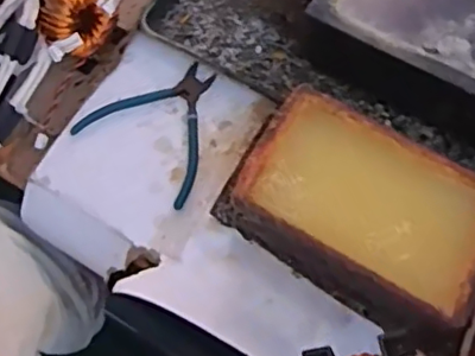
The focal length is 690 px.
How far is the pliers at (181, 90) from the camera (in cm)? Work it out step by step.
Edges: (74, 123), (186, 203)
Actual size across the line of sight: about 13.3 cm
Size in the image = sqrt((186 - 74)^2 + (203 - 123)^2) = 138 px
Distance from the camera = focal length * actual size / size in the image = 690 * 13.3 / 138 = 66.5 cm
